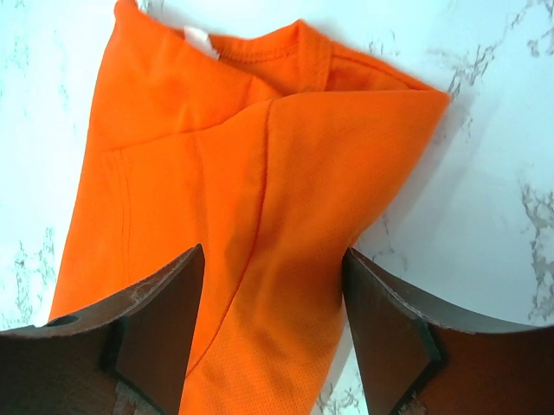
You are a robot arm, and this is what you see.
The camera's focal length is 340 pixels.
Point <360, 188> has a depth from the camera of 13 cm.
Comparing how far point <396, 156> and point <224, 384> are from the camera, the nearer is point <396, 156>.
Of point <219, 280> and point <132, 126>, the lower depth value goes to point <219, 280>.
